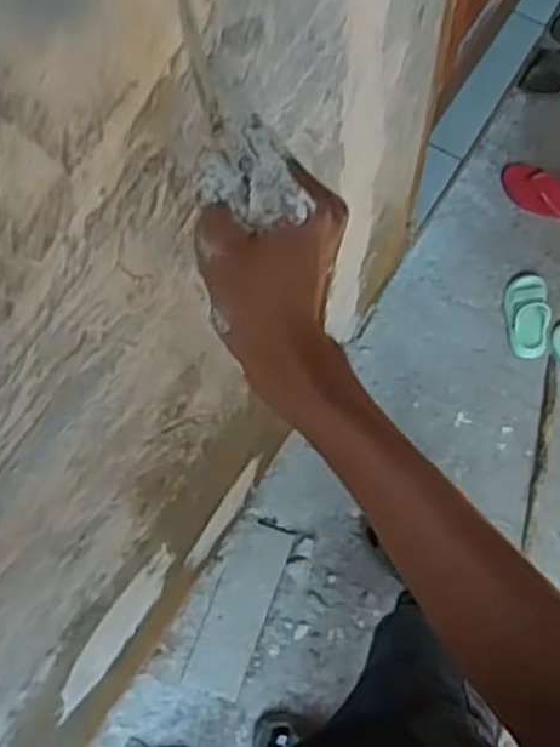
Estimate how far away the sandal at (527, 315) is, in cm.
166.0
